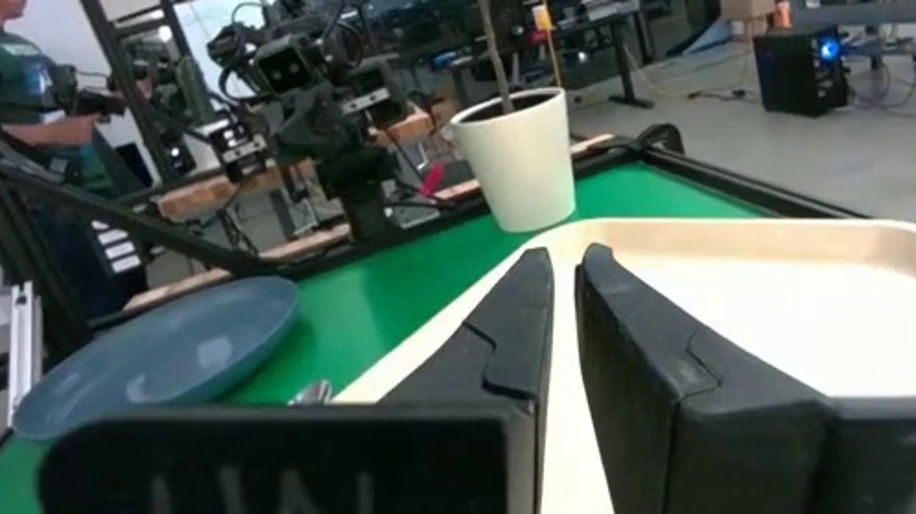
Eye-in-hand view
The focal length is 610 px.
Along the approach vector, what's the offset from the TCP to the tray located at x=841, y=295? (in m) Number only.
0.258
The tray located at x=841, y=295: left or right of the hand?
right
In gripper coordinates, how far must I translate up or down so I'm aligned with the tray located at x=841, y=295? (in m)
0.162 down
